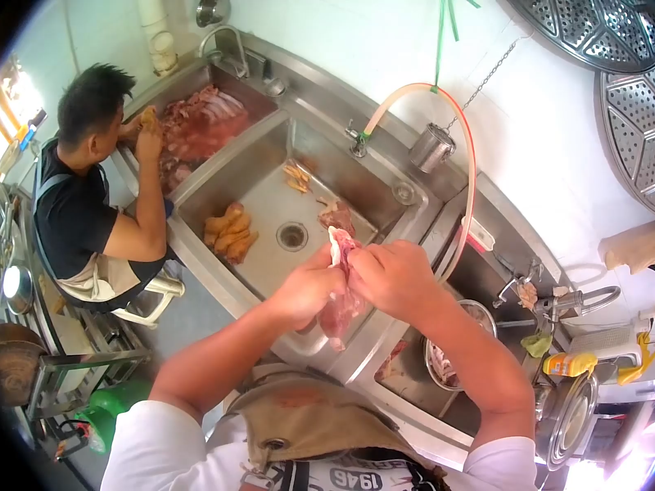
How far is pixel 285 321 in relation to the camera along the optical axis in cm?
26.5

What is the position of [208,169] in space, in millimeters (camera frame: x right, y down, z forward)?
(-342, -212, 637)

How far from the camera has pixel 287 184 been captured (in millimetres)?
981

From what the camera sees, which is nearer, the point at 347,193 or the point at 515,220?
the point at 515,220

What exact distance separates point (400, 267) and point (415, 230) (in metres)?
0.502

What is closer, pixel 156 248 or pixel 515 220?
pixel 156 248

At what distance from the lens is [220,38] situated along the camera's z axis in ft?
2.709

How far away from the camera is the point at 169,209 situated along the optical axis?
633 millimetres

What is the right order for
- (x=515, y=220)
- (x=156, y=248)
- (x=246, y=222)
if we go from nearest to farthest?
(x=156, y=248) < (x=515, y=220) < (x=246, y=222)

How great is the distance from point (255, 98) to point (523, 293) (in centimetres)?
147.2

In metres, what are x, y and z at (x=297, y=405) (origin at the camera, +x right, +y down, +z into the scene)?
(-0.043, 0.209, 0.281)

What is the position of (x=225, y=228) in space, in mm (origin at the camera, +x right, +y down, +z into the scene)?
(-348, -57, 811)

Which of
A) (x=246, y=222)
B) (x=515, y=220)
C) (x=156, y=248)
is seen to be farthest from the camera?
(x=246, y=222)

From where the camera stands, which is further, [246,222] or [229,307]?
[246,222]

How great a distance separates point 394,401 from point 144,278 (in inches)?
30.33

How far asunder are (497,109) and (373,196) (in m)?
0.537

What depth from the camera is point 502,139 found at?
1.563ft

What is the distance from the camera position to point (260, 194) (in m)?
0.993

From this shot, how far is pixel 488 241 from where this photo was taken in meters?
0.696

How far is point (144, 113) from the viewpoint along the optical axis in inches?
23.08

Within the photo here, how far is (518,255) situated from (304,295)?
83.1cm

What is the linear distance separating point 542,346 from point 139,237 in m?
1.304

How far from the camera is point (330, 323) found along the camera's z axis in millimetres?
317
